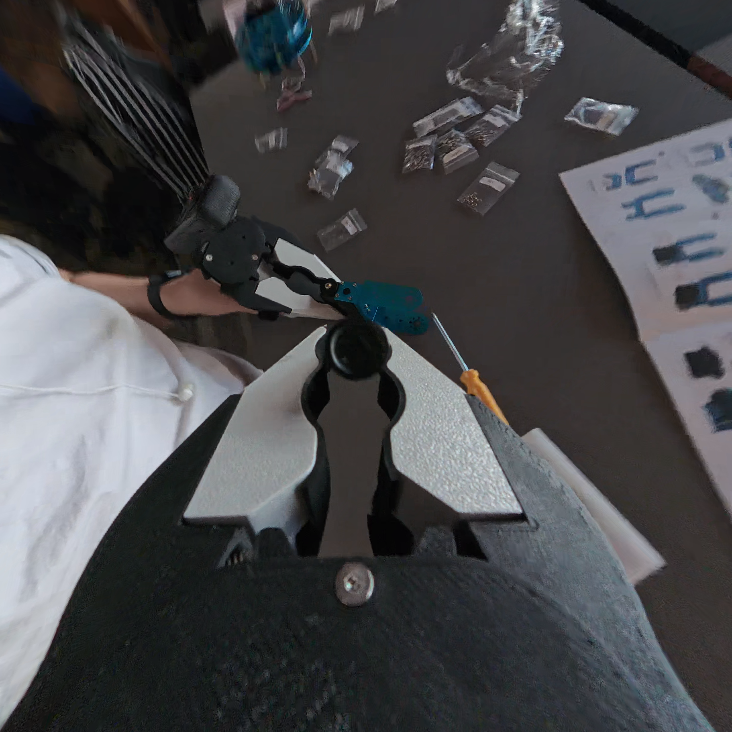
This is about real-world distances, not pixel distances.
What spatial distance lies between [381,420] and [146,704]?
29.7 cm

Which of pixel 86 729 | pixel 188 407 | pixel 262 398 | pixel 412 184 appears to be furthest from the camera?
pixel 412 184

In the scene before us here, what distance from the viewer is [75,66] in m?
1.032

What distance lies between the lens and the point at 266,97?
55.3cm

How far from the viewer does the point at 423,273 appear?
1.222 feet

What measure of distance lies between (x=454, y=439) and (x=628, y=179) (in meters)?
0.421

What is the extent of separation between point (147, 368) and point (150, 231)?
5.207 feet

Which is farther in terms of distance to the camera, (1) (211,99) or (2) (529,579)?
(1) (211,99)

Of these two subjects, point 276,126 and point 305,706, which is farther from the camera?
point 276,126

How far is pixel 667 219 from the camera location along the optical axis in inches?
12.31

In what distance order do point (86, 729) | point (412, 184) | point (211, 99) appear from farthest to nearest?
point (211, 99), point (412, 184), point (86, 729)

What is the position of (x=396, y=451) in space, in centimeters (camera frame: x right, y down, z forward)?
(0.7, 2.0, 7.8)

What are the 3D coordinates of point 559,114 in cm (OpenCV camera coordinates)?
(23.2, -30.3, 38.9)

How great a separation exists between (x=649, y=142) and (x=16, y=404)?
0.625 metres

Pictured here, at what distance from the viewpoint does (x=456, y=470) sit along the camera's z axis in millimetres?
73

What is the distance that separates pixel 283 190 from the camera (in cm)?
47.5

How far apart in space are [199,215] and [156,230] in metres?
1.650

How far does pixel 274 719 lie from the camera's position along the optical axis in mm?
39

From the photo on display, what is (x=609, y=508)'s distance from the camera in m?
0.253

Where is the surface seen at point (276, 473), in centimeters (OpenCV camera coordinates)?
(-2.0, 2.4, 7.2)

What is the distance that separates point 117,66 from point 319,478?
1793 millimetres

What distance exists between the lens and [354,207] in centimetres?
42.9

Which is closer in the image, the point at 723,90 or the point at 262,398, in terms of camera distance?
the point at 262,398
